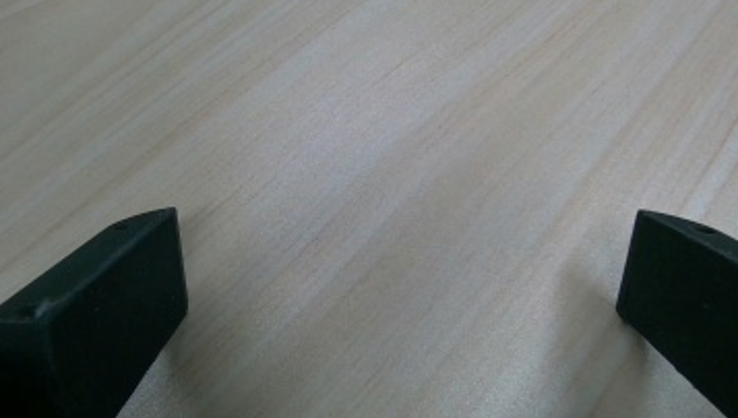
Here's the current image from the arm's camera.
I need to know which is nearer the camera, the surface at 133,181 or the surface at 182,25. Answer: surface at 133,181
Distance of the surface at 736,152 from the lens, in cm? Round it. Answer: 12
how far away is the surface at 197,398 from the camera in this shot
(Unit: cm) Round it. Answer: 9
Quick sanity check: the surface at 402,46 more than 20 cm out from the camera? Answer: nope
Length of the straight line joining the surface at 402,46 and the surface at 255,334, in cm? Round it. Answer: 9
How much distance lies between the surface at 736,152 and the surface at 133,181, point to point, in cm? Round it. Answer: 15
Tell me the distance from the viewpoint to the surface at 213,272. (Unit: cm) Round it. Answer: 10
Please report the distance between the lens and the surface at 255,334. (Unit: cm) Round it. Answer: 10
